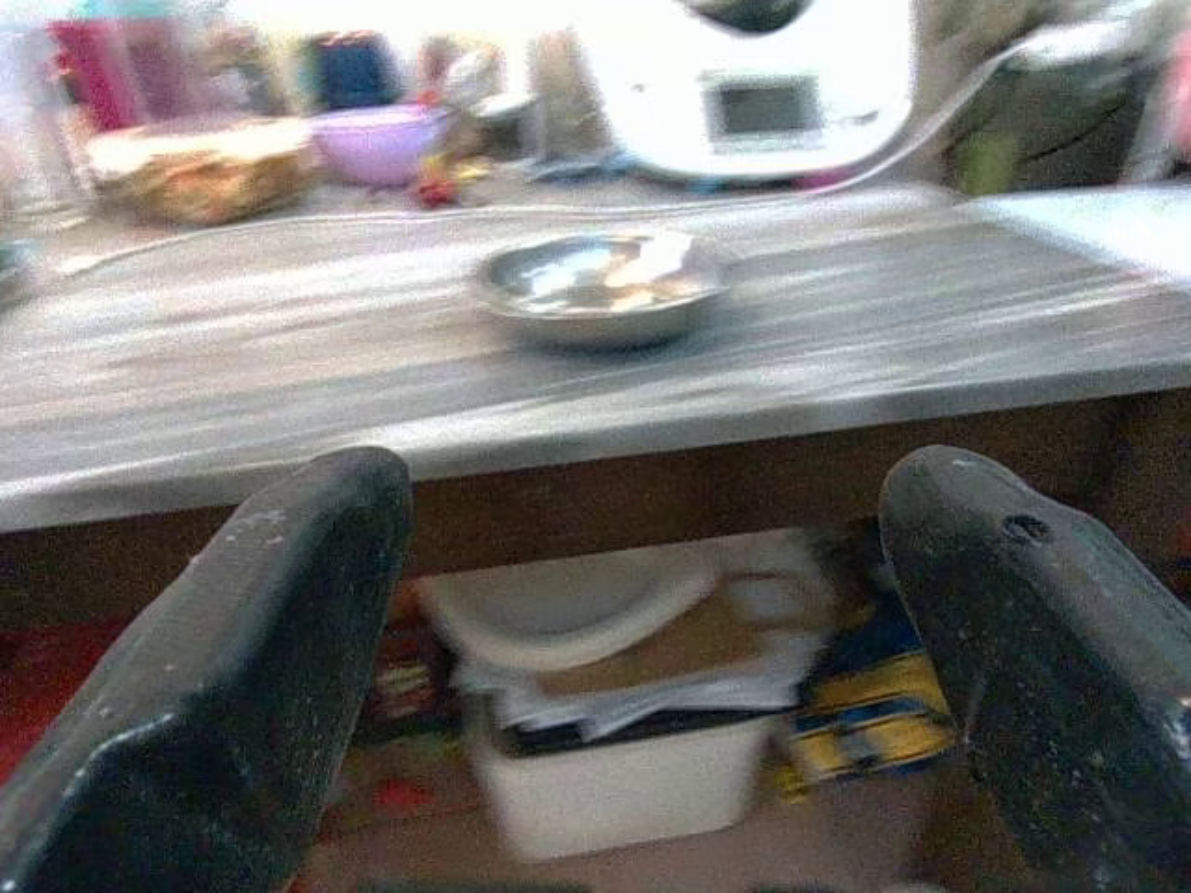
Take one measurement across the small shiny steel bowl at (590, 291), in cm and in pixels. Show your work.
Real size: about 12.2 cm
Edges: (485, 295), (727, 288)
Apparent size = sqrt((727 - 485)^2 + (295 - 288)^2) = 242 px
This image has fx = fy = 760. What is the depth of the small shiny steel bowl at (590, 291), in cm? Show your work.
Distance from the camera = focal length * real size / apparent size = 760 * 12.2 / 242 = 38.3 cm
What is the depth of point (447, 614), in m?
0.827
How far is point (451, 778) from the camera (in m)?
0.974
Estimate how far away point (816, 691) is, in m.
0.861
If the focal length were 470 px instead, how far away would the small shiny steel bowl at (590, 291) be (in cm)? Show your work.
Distance from the camera = focal length * real size / apparent size = 470 * 12.2 / 242 = 23.7 cm
